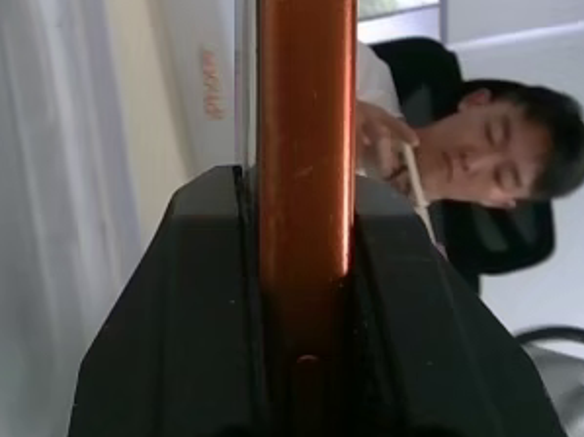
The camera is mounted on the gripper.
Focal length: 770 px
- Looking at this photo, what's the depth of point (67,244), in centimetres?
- About 19.7 cm.
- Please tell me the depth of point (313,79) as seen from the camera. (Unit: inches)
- Roughly 2.6 in.
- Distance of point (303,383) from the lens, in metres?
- 0.071 m from the camera.
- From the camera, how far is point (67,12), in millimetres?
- Around 200 mm.
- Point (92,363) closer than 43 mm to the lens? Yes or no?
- no
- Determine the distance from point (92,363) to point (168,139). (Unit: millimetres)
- Roughly 240 mm.
